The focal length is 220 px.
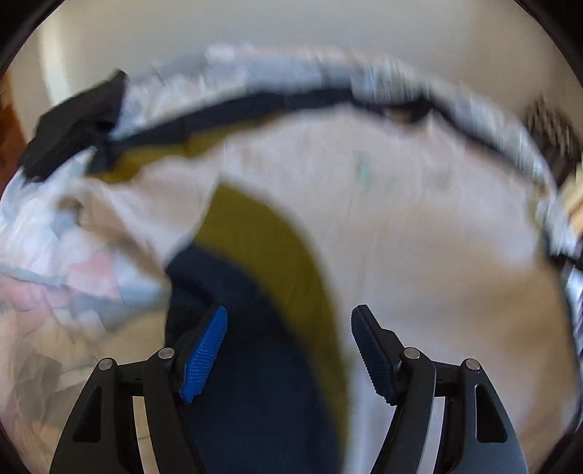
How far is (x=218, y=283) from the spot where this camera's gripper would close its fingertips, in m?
0.046

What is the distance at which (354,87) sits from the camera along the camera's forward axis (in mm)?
307

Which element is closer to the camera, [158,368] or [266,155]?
[158,368]

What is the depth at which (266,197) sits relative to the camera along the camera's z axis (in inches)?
7.05

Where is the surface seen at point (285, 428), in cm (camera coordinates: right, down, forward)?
(-0.2, 9.9, 9.2)

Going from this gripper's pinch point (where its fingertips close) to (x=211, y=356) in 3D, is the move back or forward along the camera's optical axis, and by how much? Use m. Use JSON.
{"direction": "back", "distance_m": 0.043}

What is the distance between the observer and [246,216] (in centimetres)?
16.7

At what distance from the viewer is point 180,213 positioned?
6.47 inches

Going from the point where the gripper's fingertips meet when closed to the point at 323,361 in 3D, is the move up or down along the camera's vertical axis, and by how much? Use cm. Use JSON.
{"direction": "down", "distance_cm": 3.4}

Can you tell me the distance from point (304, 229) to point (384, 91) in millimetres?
349

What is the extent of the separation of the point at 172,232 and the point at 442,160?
1.086 feet

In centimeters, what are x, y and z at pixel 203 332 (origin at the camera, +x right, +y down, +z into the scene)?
(-3.6, 3.7, 8.5)

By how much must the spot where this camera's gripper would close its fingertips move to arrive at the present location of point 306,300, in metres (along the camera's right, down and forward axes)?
(0.012, 0.000, 0.009)

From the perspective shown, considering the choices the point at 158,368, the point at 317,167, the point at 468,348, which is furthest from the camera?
the point at 317,167

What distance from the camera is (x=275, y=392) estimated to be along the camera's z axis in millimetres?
105

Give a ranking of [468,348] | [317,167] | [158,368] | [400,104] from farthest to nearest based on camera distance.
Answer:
[400,104], [317,167], [468,348], [158,368]

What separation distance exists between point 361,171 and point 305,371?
0.187 metres

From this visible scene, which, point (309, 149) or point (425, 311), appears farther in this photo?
point (309, 149)

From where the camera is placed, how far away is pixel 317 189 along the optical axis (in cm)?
19.0

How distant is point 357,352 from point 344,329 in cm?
1.7

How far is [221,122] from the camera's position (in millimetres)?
222

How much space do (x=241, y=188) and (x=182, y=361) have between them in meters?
0.146

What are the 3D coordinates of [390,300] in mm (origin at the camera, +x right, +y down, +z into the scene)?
(71, 38, 143)

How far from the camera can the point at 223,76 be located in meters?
0.271

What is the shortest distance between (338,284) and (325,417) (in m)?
0.087

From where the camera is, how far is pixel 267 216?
0.554ft

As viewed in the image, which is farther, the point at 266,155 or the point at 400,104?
the point at 400,104
